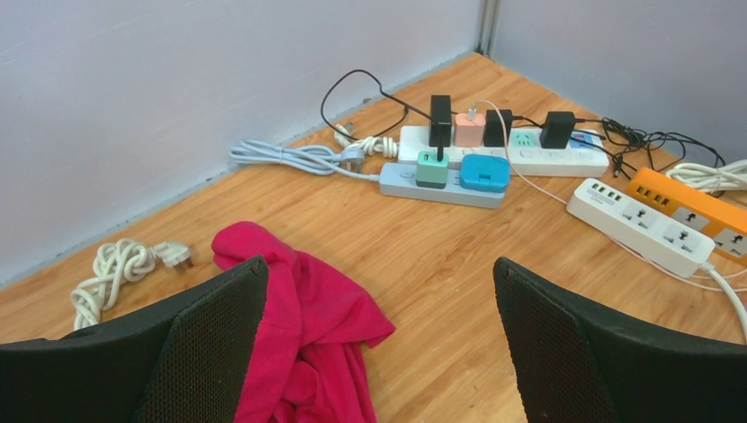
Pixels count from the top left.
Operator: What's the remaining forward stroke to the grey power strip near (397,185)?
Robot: 29.6 cm
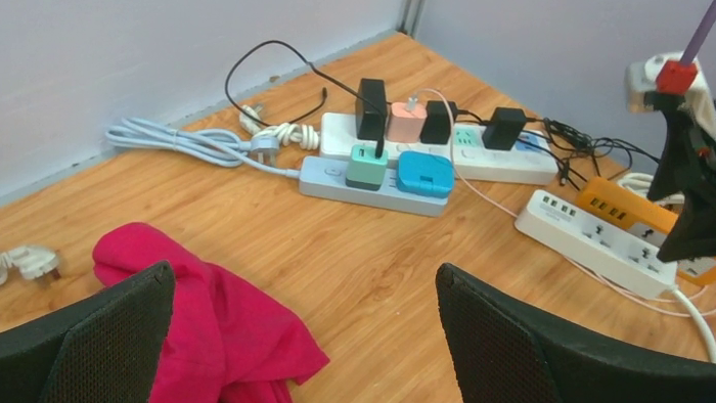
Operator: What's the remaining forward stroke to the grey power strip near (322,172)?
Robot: 29.3 cm
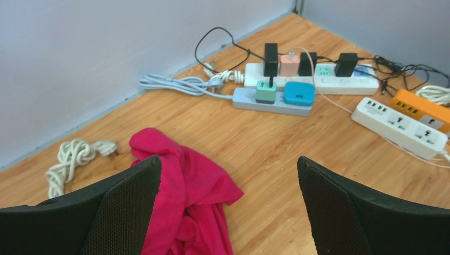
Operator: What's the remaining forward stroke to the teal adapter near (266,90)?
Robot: 28.1 cm
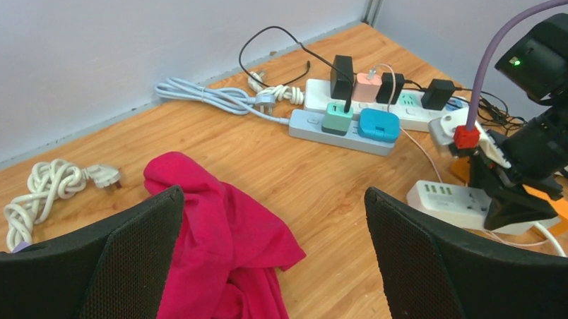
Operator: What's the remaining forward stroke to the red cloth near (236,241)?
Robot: 5.7 cm
